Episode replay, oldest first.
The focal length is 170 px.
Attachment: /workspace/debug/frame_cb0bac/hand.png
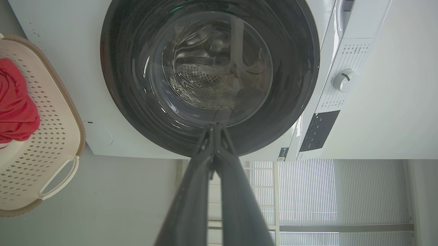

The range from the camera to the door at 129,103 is 44.0 cm.
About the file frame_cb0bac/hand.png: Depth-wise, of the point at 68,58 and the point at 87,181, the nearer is the point at 68,58.
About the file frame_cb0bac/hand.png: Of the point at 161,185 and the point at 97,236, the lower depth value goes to the point at 97,236.
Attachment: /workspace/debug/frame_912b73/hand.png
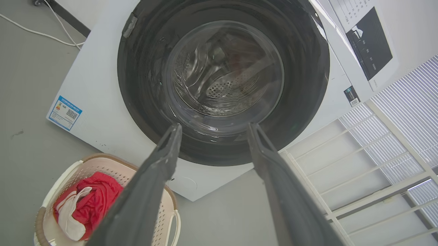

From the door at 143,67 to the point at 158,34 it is 8.4 cm.
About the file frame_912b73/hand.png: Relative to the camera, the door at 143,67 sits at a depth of 39.6 cm.
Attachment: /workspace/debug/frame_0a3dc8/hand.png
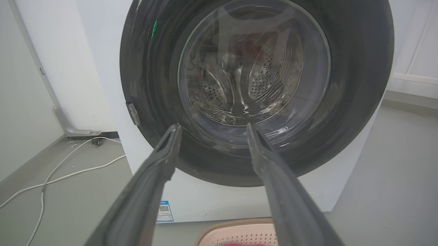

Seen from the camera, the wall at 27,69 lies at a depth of 80.1 cm.
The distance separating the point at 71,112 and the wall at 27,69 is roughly 29.8 cm.
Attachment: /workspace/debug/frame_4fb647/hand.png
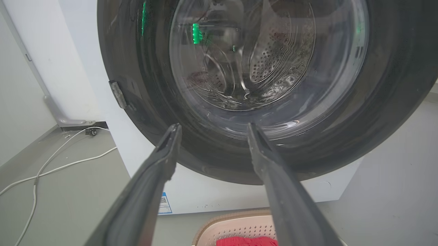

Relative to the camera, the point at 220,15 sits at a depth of 28.7 cm.
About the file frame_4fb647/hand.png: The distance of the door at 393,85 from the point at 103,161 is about 103.0 cm.
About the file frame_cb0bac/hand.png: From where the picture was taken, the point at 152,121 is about 47.5 cm away.
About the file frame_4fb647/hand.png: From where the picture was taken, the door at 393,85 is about 27.0 cm away.
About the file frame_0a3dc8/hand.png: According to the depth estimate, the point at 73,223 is 59.7 cm from the camera.
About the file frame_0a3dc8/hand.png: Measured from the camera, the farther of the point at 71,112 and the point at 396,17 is the point at 71,112.
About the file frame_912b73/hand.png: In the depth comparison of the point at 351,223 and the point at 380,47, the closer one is the point at 380,47.
